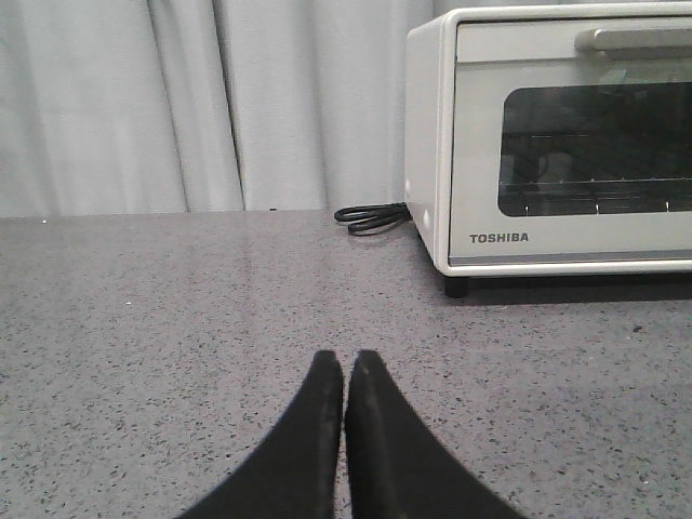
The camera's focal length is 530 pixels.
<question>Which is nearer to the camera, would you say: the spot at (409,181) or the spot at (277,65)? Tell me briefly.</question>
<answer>The spot at (409,181), by the look of it.</answer>
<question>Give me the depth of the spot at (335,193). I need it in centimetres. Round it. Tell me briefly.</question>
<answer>Depth: 70 cm.</answer>
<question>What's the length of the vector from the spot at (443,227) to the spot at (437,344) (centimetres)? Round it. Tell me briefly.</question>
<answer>It's about 8 cm.</answer>
